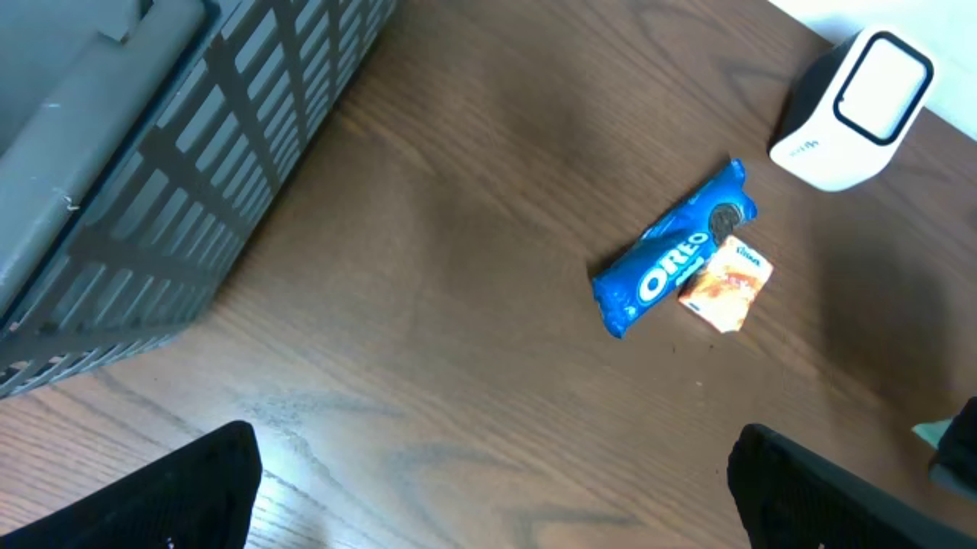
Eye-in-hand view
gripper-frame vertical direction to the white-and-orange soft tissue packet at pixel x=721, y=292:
down
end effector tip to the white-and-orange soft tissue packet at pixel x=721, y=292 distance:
382 millimeters
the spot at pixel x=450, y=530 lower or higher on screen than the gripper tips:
lower
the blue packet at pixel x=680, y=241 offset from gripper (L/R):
right by 157 millimeters
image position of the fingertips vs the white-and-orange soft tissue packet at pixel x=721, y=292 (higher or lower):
lower
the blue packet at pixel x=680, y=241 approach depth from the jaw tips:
314 millimeters
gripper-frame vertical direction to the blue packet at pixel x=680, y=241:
down
